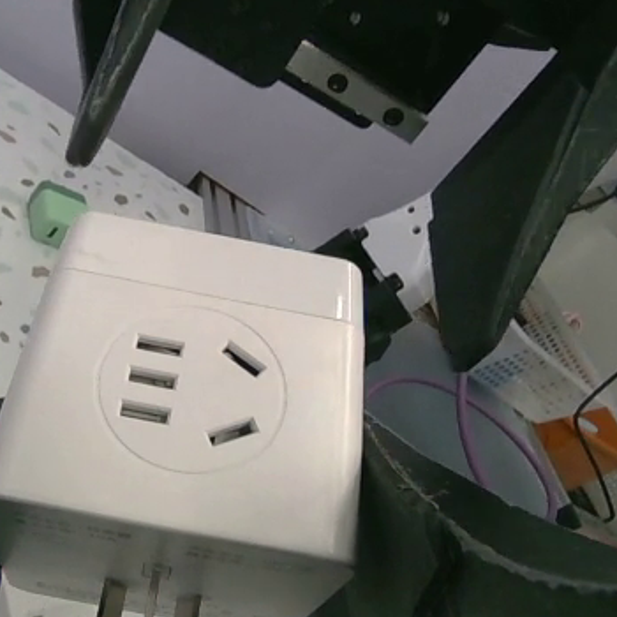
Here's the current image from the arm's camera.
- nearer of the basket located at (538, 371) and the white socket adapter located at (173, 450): The white socket adapter.
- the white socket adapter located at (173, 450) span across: 56 mm.
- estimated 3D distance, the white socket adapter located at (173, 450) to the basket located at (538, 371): 896 mm.
